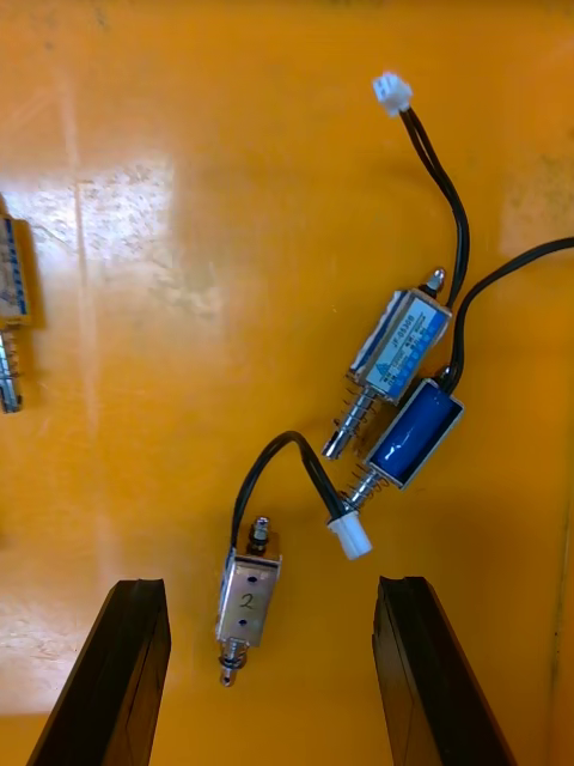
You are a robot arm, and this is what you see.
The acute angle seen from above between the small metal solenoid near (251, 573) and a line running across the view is 77 deg.
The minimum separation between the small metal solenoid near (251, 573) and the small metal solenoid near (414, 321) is 1.0in.
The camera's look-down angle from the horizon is 78 deg.
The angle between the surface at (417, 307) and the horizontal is 4 deg.
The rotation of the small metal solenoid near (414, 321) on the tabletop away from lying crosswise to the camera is 59 deg.
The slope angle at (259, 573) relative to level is 5 deg.
